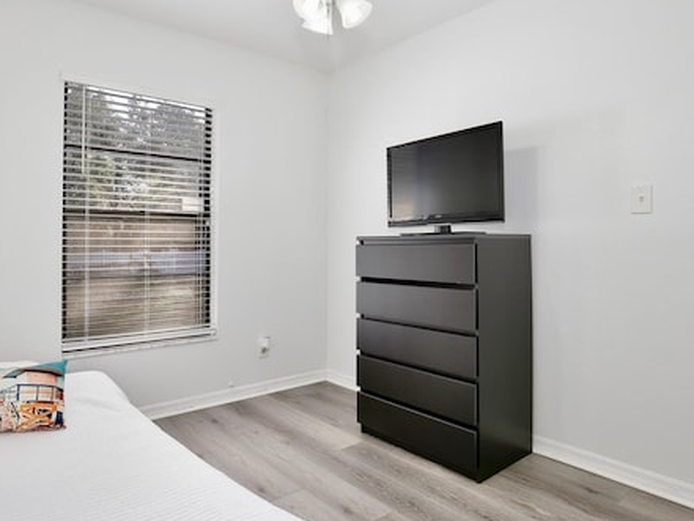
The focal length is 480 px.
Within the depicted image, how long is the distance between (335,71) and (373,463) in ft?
9.46

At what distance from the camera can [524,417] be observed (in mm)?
2553

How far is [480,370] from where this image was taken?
2.25 m

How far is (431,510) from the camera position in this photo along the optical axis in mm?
2032

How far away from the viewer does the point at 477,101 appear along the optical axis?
2.81m

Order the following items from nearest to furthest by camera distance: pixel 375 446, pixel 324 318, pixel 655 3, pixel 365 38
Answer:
pixel 655 3, pixel 375 446, pixel 365 38, pixel 324 318

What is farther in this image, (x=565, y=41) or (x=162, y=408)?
(x=162, y=408)

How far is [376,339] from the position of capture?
2.73m

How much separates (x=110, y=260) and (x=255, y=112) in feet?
4.71

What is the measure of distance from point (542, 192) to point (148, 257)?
2357 mm

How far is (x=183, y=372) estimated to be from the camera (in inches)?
122

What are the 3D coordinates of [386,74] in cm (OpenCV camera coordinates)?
(28, -134, 336)

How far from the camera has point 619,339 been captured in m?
2.30

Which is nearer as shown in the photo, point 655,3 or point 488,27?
point 655,3

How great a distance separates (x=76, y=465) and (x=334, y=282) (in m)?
2.49

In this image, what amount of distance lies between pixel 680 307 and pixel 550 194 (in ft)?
2.52

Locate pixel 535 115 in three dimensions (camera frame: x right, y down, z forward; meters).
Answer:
(1.01, -0.78, 2.55)

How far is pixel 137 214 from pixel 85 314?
0.66m

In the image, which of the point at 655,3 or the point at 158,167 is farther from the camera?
the point at 158,167

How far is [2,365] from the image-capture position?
2.11m

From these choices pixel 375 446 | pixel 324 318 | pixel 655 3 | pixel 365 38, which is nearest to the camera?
pixel 655 3

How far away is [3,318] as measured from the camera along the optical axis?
2.43m

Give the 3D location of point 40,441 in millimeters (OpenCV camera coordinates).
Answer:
(-1094, 640, 1695)
